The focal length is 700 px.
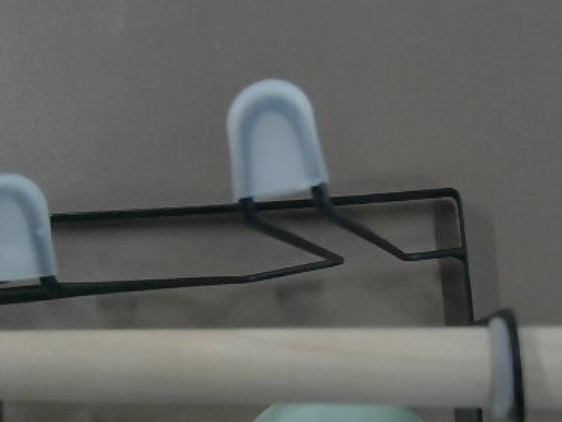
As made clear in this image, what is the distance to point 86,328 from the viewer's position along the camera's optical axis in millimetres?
319

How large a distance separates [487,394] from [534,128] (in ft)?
0.671

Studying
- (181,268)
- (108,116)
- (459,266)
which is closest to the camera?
(459,266)

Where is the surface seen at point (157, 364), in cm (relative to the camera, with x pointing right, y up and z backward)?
(-2.3, -2.8, -12.7)

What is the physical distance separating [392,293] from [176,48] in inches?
6.05

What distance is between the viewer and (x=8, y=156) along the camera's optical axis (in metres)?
0.346

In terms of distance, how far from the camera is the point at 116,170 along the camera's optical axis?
0.333m

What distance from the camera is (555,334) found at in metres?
0.118

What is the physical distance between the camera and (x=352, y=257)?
30.1cm

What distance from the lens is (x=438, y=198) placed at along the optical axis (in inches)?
11.79

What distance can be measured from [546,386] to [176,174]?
23.6cm

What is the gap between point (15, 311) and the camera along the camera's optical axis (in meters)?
0.327

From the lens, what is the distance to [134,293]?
1.043 feet

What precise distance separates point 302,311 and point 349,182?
0.198ft

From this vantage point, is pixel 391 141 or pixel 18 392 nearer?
pixel 18 392

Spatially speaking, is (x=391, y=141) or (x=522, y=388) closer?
(x=522, y=388)

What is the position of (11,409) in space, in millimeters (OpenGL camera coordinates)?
(-125, -92, -317)

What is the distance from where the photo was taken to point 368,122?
312 millimetres

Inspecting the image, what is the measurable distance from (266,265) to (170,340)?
18.0 centimetres

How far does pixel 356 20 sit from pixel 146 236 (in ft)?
0.449

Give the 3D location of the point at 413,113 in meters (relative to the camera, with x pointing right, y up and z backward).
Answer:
(0.058, 0.042, -0.309)

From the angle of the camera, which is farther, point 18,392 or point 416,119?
point 416,119

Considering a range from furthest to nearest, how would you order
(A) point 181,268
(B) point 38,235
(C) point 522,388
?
1. (A) point 181,268
2. (B) point 38,235
3. (C) point 522,388
